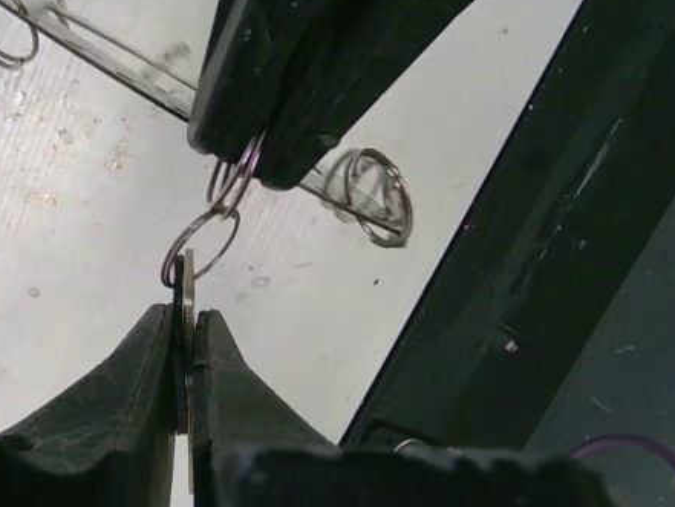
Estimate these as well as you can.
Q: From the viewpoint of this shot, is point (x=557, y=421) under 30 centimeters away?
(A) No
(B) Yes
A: (A)
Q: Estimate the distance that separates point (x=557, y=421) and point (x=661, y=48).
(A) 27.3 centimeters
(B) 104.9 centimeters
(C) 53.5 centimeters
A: (A)
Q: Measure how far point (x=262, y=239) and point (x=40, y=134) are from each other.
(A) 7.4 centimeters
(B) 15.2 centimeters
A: (B)
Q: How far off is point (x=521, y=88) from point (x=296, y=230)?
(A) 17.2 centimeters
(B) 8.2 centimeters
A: (A)
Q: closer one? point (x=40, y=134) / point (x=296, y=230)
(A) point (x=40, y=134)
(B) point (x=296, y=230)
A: (A)
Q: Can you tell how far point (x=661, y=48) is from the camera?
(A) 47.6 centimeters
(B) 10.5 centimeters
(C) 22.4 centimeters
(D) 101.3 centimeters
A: (A)
